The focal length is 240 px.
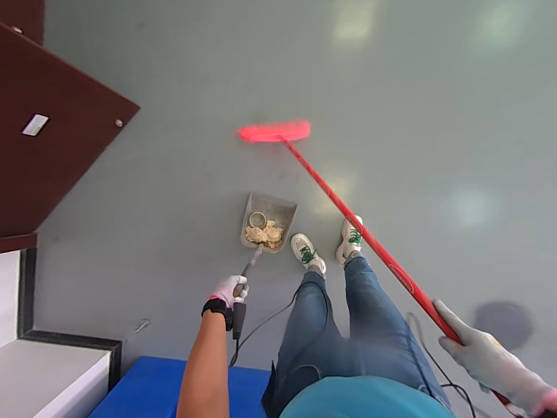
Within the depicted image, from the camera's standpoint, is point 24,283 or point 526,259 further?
point 526,259

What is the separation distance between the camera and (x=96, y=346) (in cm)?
125.8

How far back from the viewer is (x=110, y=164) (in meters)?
1.295

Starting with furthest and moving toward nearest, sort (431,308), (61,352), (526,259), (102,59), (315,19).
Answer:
(315,19)
(526,259)
(102,59)
(61,352)
(431,308)

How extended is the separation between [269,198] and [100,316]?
3.586ft

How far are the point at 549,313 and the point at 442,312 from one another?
1683 millimetres

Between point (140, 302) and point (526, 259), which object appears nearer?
point (140, 302)

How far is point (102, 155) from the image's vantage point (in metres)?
1.247

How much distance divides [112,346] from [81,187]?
841mm

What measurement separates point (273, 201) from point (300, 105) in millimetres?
1328

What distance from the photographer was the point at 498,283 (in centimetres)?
166.9

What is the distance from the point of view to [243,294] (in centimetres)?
59.1

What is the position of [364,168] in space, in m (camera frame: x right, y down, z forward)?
(0.806, -0.374, 2.215)

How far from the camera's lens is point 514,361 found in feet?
1.058

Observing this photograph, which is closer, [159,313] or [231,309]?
[231,309]

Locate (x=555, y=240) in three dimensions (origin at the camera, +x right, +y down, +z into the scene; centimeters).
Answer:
(178.2, 20.1, 152.3)

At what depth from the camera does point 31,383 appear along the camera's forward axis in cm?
105.9

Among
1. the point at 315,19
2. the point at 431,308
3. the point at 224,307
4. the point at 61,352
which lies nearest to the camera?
the point at 431,308

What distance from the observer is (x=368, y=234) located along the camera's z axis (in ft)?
1.860

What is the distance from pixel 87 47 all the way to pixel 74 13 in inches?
5.55

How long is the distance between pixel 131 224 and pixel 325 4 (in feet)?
7.259

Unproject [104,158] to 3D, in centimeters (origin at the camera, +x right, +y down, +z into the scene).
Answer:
(-91.9, -26.7, 126.1)

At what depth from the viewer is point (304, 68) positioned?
2.061 metres
